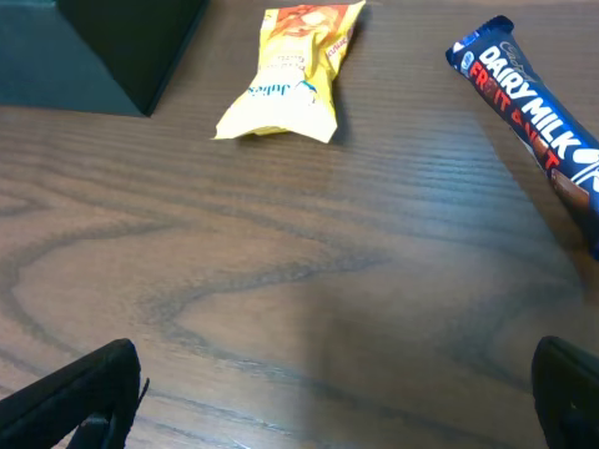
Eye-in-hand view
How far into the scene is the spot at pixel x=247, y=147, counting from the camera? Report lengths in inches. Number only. 9.2
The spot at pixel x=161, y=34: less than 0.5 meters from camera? yes
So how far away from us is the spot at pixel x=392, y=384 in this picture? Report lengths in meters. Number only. 0.164
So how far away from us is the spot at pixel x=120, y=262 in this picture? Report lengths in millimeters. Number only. 216
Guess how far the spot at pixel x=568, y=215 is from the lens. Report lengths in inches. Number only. 7.1
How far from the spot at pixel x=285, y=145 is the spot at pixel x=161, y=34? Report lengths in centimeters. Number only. 11.7
